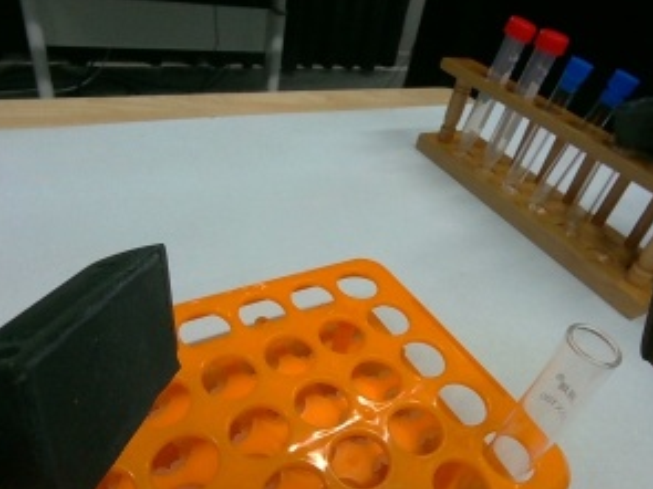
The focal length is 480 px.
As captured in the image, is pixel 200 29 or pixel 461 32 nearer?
pixel 461 32

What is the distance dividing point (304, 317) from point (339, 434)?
0.051m

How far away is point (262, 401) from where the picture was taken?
156mm

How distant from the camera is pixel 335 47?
2.513m

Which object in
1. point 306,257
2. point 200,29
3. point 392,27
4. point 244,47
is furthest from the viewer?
point 392,27

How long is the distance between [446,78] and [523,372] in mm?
1375

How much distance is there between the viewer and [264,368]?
0.165m

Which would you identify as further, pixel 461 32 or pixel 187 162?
pixel 461 32

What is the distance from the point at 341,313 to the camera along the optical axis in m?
0.193

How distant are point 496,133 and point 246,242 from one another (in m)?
0.226

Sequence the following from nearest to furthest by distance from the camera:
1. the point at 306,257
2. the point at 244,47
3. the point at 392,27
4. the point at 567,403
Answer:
the point at 567,403 < the point at 306,257 < the point at 244,47 < the point at 392,27

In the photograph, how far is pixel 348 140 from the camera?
17.35 inches

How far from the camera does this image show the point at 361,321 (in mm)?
191

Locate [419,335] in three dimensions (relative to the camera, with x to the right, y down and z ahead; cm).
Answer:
(3.7, 3.6, 19.0)

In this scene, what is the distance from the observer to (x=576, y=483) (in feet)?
0.659

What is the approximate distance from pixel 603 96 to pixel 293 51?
2.294 metres

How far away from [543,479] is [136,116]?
42.9 cm

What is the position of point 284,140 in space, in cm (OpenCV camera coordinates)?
(-3.5, -8.9, 41.8)

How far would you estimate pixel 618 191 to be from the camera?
0.340 m

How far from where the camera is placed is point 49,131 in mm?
362

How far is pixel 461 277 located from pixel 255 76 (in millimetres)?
2178

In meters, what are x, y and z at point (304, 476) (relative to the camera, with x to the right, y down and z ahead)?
(-0.006, 0.067, 0.139)

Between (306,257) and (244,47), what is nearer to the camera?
(306,257)
